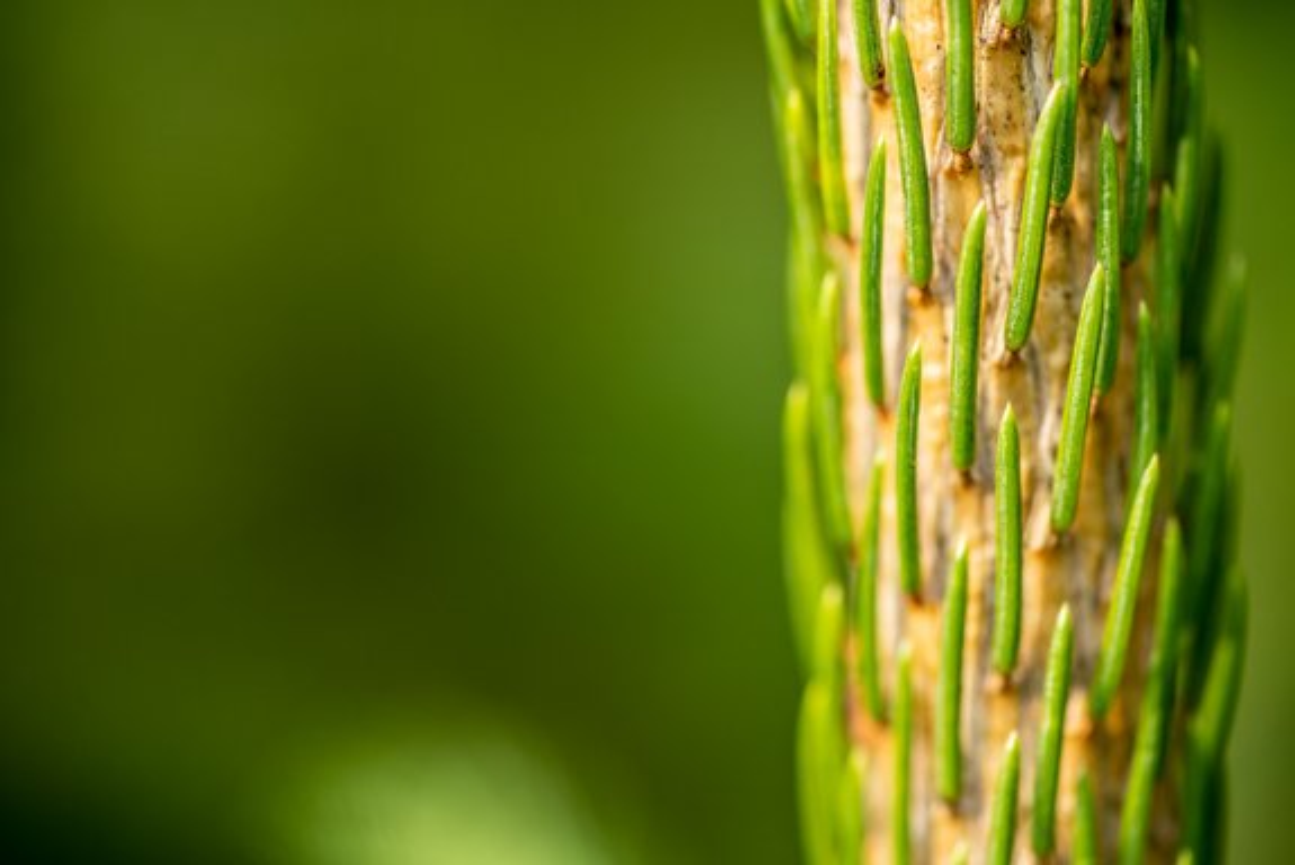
Judging by eye, the green pine needle at (829, 411) is 10 centimetres from the camera.
The scene depth at the surface at (1131, 275) is 9 centimetres.
The distance between the lens and the surface at (1203, 489) is 10 centimetres.
The surface at (1050, 50) has a depth from the camera of 9 centimetres.
In the real scene, the green pine needle at (829, 411) and the surface at (1050, 50) are separated by 2 centimetres, point to point.
Measured from the camera, the surface at (1077, 183) is 9 centimetres away.
